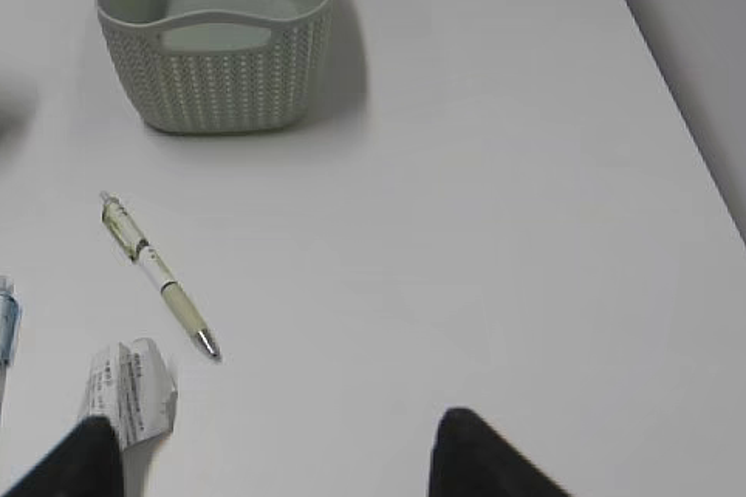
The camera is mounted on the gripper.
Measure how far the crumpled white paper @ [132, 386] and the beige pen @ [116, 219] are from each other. 14 centimeters
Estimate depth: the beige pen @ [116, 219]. 46 centimeters
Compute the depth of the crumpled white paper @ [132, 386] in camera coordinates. 36 centimeters
